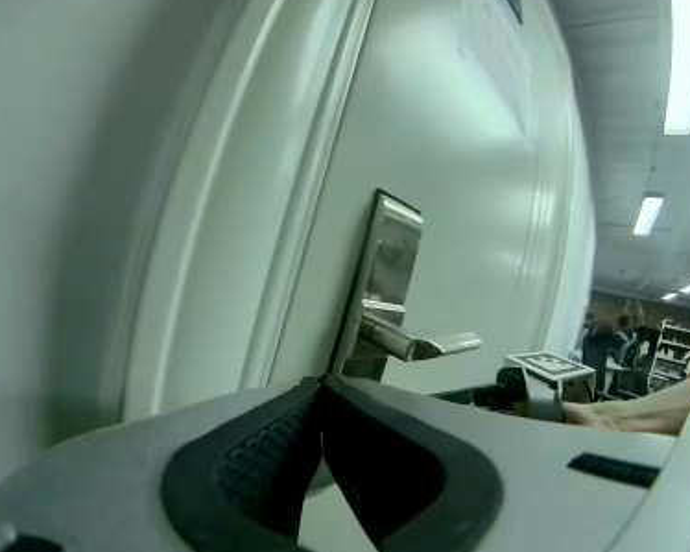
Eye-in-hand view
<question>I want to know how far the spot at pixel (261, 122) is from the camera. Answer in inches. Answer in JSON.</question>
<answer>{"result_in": 5.6}</answer>
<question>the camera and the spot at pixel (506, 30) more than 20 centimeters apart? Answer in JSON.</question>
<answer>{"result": true}</answer>
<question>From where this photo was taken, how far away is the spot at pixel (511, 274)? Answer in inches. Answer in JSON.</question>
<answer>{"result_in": 21.9}</answer>
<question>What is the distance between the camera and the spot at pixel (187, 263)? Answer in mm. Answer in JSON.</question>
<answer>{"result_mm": 131}</answer>
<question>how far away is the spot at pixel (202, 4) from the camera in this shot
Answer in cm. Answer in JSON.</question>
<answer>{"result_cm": 11.1}</answer>
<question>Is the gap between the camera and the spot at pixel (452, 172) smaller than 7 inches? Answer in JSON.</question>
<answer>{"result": false}</answer>
